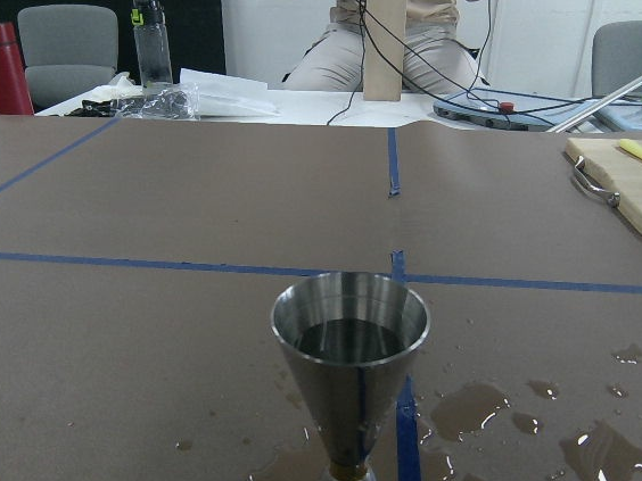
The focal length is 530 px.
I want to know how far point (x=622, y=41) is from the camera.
Approx. 186.0 centimeters
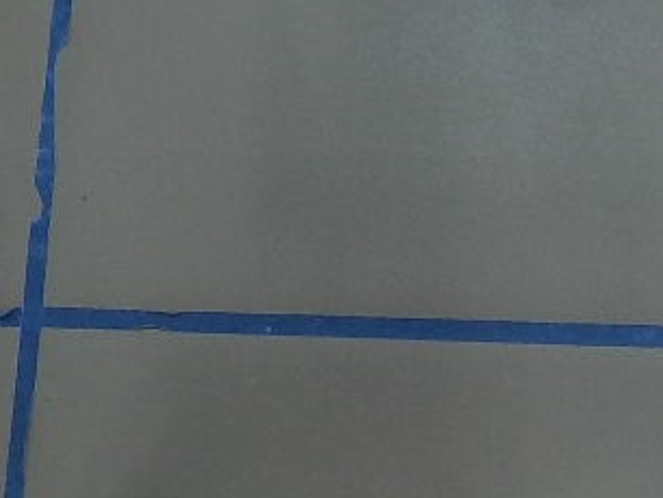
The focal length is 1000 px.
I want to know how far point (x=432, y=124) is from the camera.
Approx. 47.0 centimeters
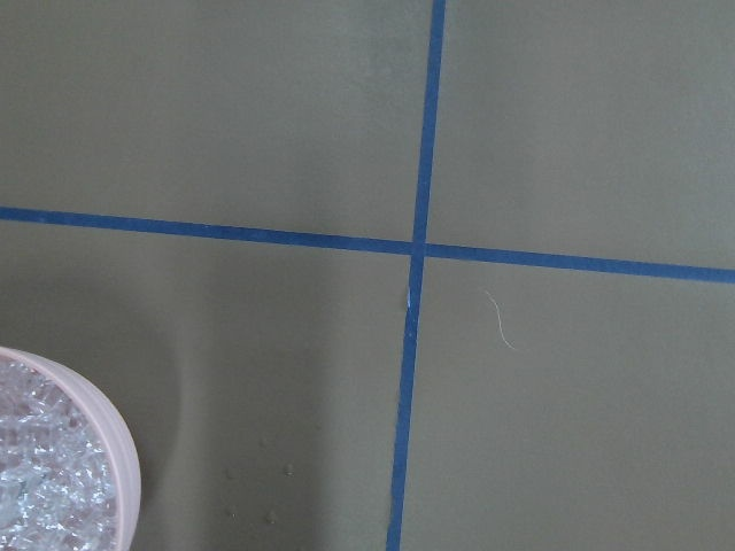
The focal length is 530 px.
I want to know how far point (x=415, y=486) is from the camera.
Approx. 39.1 centimeters
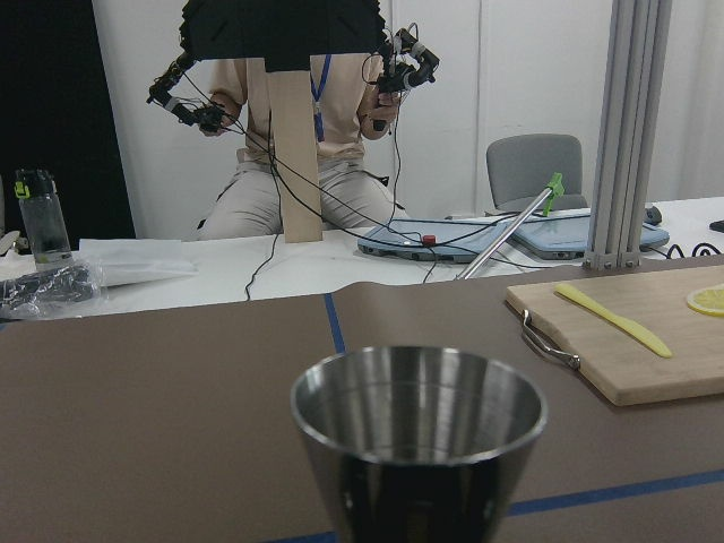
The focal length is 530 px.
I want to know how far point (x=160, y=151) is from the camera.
Approx. 235.4 centimeters
